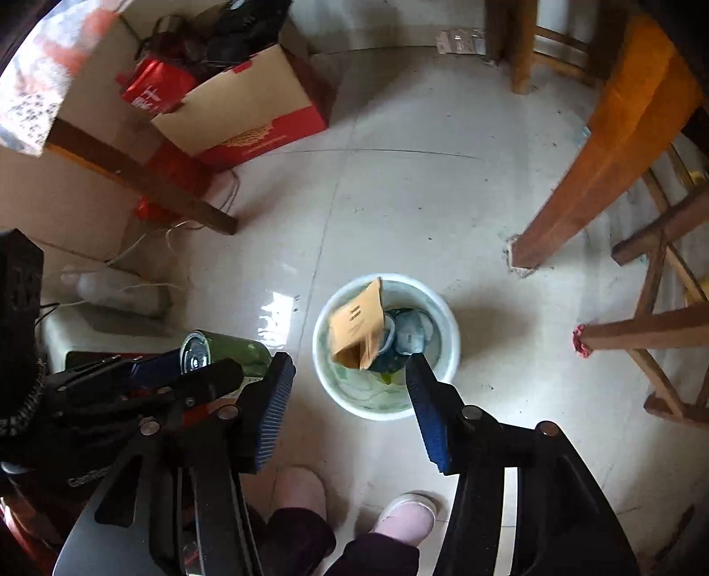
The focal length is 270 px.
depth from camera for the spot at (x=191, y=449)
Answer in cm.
5.8 cm
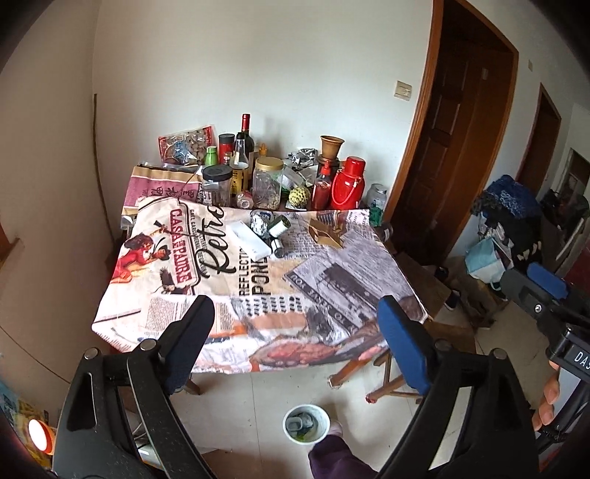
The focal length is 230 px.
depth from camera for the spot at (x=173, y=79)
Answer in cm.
63.2 cm
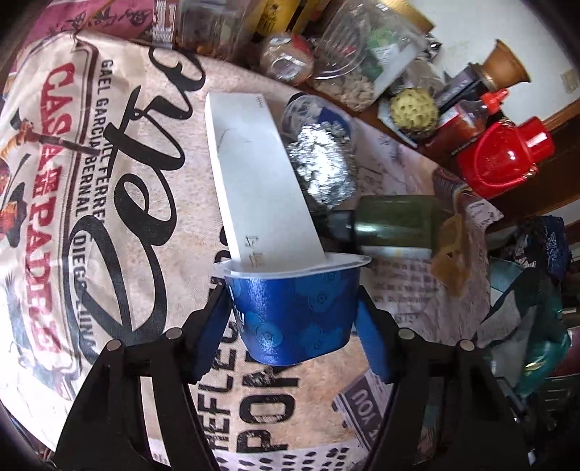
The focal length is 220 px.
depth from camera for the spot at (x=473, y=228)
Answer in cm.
27.2 cm
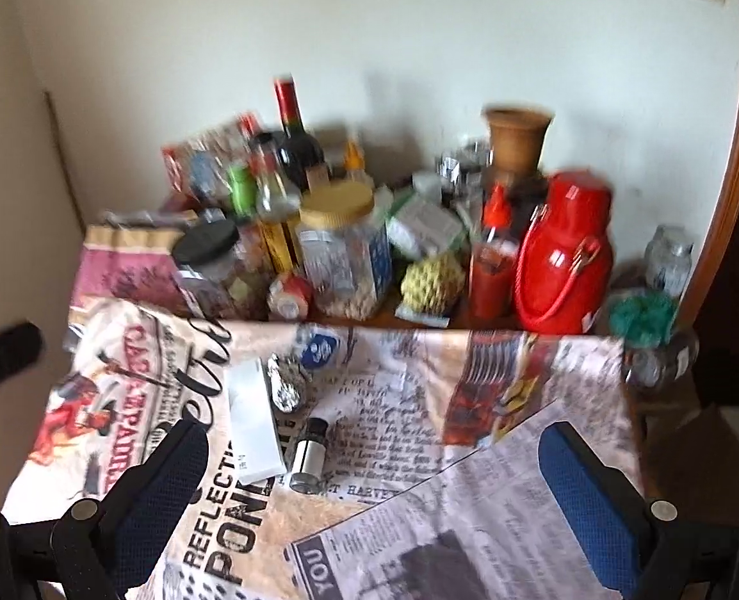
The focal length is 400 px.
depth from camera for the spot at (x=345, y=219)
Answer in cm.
43.9 cm
